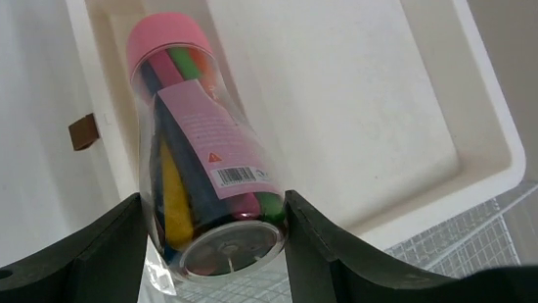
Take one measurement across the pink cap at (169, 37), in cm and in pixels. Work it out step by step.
True span ≈ 3.6 cm
Edge pixels: (126, 50), (201, 28)
Apparent span = sqrt((201 - 126)^2 + (50 - 28)^2) = 78 px
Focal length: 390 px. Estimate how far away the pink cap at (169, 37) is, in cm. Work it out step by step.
Depth = focal length * true span / apparent span = 390 * 3.6 / 78 = 18.0 cm
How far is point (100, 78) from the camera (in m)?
0.28
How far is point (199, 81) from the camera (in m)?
0.15
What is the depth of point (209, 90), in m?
0.15
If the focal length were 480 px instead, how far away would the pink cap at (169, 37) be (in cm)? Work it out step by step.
Depth = focal length * true span / apparent span = 480 * 3.6 / 78 = 22.2 cm
